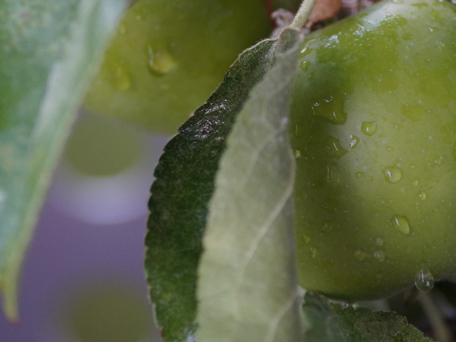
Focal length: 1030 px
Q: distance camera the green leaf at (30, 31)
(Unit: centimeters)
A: 15.8 cm
